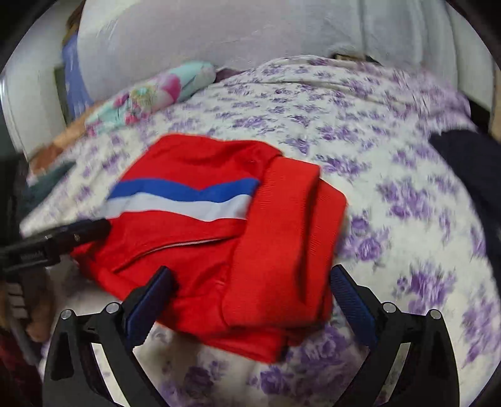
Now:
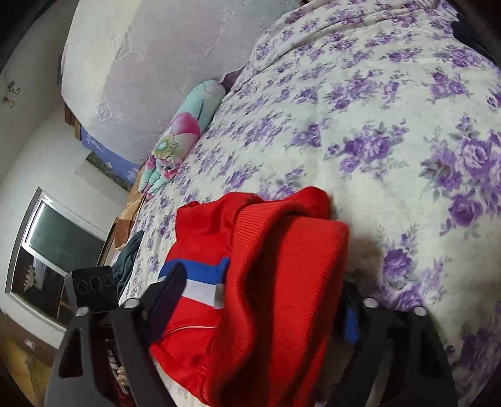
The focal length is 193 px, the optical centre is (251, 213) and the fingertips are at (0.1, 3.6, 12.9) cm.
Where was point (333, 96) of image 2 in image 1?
[322, 130]
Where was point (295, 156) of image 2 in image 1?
[287, 150]
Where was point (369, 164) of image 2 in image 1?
[344, 173]
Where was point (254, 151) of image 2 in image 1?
[244, 133]
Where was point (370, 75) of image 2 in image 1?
[355, 131]
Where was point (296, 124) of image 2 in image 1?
[289, 133]
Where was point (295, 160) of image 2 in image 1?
[287, 152]
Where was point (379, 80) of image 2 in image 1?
[360, 137]
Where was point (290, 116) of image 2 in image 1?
[283, 125]
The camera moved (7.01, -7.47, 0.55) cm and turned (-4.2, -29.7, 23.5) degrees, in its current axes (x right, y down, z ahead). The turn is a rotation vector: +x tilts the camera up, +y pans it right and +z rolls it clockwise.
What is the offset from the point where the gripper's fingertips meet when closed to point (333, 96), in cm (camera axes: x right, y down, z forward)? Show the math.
In image 1: (322, 130)
Lens distortion: too large to triangulate
Depth by eye ≈ 18.1 cm
Right of the camera ≈ 9.5 cm
Down from the camera ≈ -13.7 cm
Offset = (right, down, depth) - fingertips = (9.5, -13.7, 18.1) - (0.1, 3.6, 12.9) = (9.4, -17.3, 5.2) cm
Between the fingers? no
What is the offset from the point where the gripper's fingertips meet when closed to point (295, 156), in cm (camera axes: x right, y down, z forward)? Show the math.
In image 1: (287, 150)
Lens distortion: small
Corrected for the turn = (287, 150) rotated by (4.2, 29.7, -23.5) degrees = (370, 81)
Disparity in x = 370 - 295 = 75 px
Pixels from centre = 370 - 251 = 119 px
Depth = (focal length × move right - pixels from centre × move ahead) / disparity = (193 × 7.01 - 119 × 0.55) / 75 = (1352.93 - 65.45) / 75 = 1287.48 / 75 = 17.2 cm
Right of the camera ≈ 4.0 cm
Down from the camera ≈ -5.2 cm
Offset = (right, down, depth) - fingertips = (4.0, -5.2, 17.2) - (0.1, 3.6, 12.9) = (3.9, -8.8, 4.3) cm
Between the fingers? no
